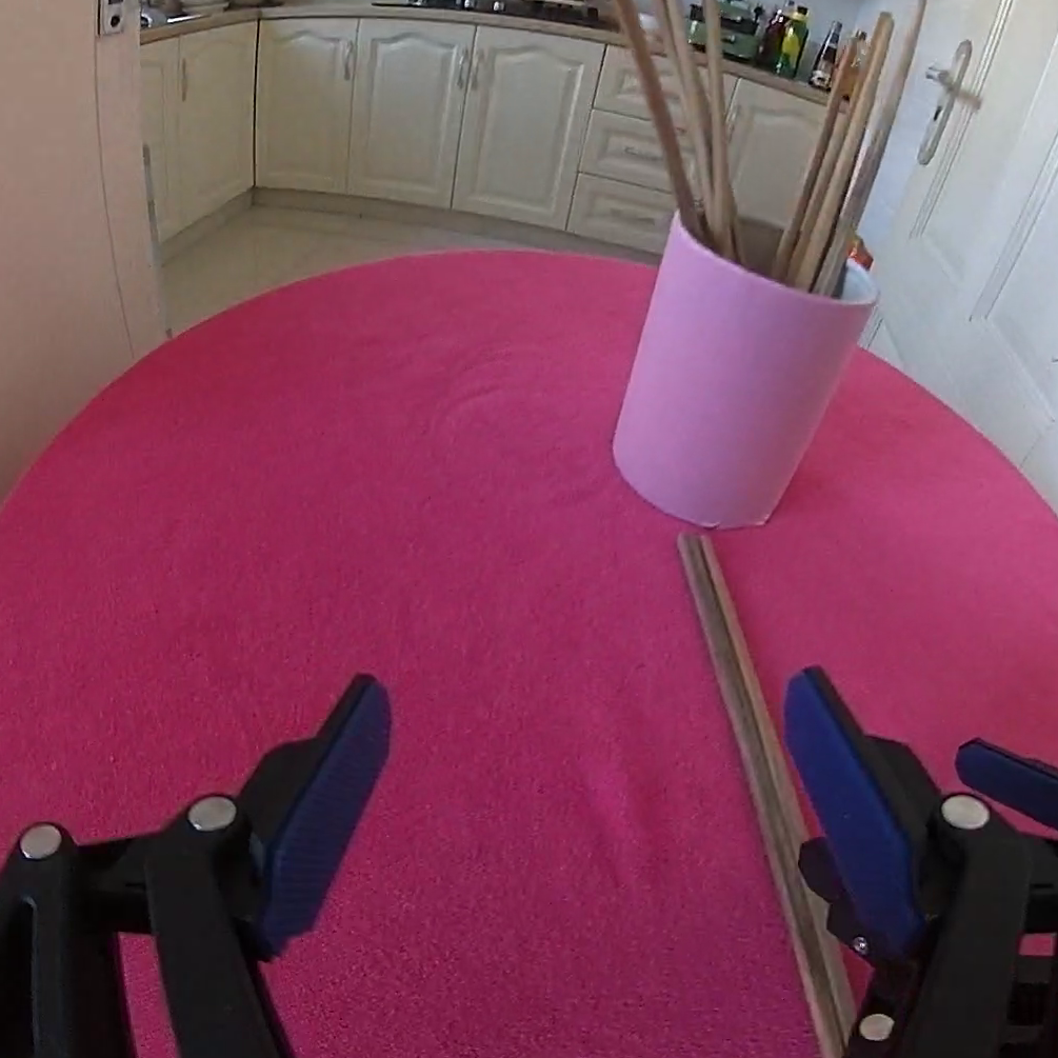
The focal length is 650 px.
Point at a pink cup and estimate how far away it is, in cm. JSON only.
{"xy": [739, 362], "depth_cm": 21.3}
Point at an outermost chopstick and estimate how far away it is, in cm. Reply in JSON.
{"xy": [827, 990], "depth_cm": 13.9}
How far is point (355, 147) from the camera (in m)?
1.837
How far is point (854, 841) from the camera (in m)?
0.079
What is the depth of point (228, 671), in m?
0.176
